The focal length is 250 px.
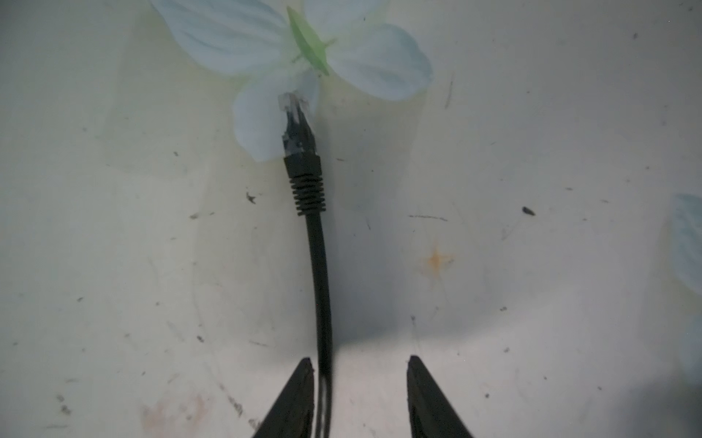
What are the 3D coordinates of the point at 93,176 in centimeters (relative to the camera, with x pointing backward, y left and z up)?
(-10.3, 11.0, 2.1)

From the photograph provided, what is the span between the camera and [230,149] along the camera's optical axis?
0.105m

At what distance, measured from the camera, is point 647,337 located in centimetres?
11.3

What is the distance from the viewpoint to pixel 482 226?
10.9 cm

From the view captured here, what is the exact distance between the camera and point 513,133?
109 millimetres

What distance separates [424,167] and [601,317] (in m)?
0.103

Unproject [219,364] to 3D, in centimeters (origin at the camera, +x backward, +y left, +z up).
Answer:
(-10.6, 5.9, -5.4)

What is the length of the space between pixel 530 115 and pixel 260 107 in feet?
0.386

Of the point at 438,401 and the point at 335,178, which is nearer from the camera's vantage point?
the point at 438,401

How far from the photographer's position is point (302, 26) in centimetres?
10.5

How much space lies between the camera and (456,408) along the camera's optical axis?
0.361ft

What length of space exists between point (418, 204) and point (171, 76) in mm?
116

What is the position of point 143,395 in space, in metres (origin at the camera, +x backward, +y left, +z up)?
(-0.105, 0.091, -0.066)

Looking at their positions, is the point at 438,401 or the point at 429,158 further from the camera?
the point at 429,158

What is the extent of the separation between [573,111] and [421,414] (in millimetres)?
132

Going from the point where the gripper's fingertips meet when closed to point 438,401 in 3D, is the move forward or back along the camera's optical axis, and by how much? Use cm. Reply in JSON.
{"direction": "back", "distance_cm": 2.3}

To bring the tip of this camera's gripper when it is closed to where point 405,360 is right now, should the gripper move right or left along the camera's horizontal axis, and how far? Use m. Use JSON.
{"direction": "right", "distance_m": 0.022}

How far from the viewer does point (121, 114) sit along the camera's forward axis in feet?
0.338

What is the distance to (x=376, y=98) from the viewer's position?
0.107 metres

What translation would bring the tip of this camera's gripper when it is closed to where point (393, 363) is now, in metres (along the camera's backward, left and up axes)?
(-0.014, -0.017, -0.005)

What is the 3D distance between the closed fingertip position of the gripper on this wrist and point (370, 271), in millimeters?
36

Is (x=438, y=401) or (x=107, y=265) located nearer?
(x=438, y=401)

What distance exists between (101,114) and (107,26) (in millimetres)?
34

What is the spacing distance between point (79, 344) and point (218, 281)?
6.2 centimetres

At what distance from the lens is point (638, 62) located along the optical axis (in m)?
0.111
